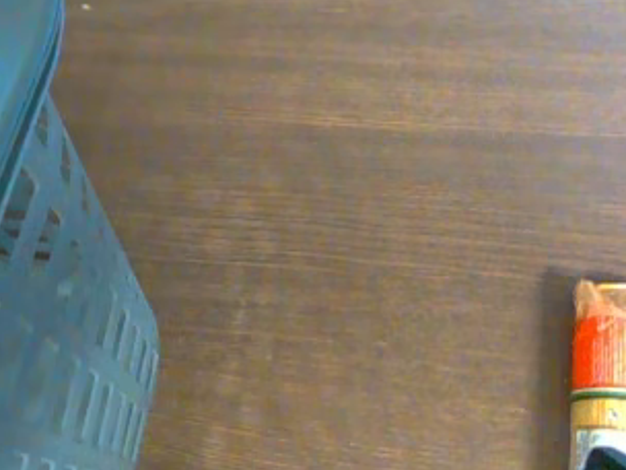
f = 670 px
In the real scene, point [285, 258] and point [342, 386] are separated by 3.5 in, point to point.
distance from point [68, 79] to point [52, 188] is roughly 13.7 in
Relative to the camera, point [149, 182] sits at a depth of 18.2 in.
